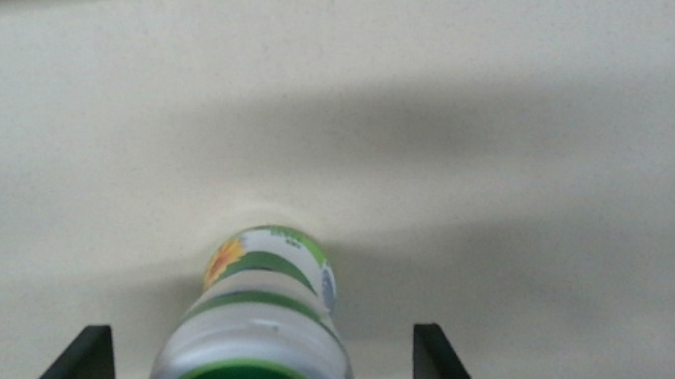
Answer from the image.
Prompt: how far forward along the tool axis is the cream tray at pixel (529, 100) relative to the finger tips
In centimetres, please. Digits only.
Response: 4.1

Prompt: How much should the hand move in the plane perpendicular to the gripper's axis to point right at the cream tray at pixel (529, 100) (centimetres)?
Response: right by 9.4 / up by 6.8

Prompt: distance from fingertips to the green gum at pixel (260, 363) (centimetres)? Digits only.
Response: 4.0

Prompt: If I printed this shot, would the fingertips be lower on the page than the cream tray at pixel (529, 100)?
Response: yes

